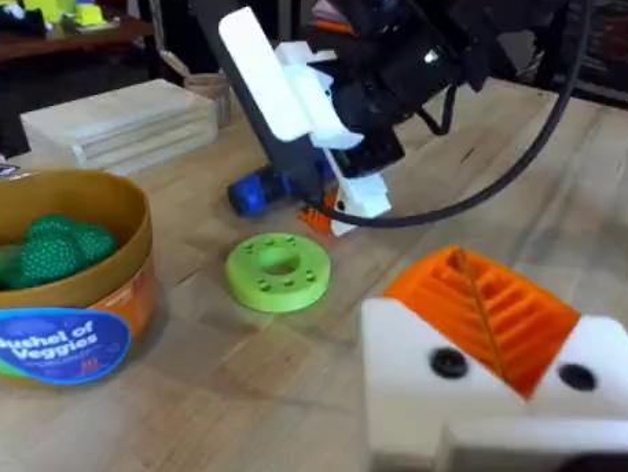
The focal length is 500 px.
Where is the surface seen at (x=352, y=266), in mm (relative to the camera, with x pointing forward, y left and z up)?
(458, -36, -28)

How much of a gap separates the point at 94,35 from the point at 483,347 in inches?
61.48

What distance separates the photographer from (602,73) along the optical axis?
1667mm

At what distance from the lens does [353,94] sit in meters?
0.341

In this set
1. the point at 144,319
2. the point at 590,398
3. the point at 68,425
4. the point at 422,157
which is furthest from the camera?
the point at 422,157

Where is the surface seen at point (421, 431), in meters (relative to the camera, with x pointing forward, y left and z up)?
(0.097, -0.021, -0.038)

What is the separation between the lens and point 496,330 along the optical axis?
12.7 cm

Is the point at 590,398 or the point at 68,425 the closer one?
the point at 590,398

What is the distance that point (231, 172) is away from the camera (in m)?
0.592

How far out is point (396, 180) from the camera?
0.593m

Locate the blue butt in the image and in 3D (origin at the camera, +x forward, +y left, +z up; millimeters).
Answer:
(252, 194), at (492, 60, 40)

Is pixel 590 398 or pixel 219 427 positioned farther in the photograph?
pixel 219 427

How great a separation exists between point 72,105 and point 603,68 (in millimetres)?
1698

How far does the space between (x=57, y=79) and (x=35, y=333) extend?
2.980 meters

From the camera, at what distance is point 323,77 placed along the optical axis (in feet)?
1.147

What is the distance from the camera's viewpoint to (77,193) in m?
0.384

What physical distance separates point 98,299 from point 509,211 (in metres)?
0.429

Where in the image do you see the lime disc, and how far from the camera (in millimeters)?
(278,271), 432 millimeters

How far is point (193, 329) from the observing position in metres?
0.388
